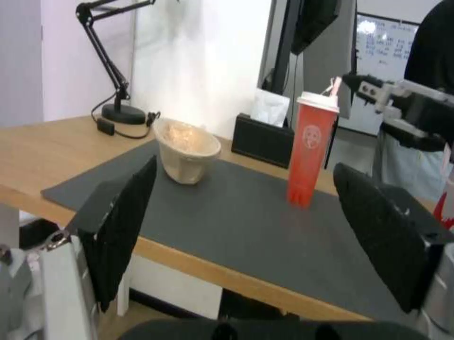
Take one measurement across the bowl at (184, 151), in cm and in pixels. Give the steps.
Actual span ≈ 12.8 cm
Opposite edges: (153, 128), (206, 167)
Span in the image = √((206 - 153)² + (167 - 128)²) = 66 px
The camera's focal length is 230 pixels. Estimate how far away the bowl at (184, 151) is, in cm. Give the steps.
Distance = focal length × actual span / span in the image = 230 × 12.8 / 66 = 44.6 cm
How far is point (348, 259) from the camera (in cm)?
37.9
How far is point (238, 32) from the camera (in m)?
0.877
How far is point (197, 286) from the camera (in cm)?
118.3
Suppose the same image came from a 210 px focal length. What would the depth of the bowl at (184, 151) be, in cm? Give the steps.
Distance = focal length × actual span / span in the image = 210 × 12.8 / 66 = 40.7 cm
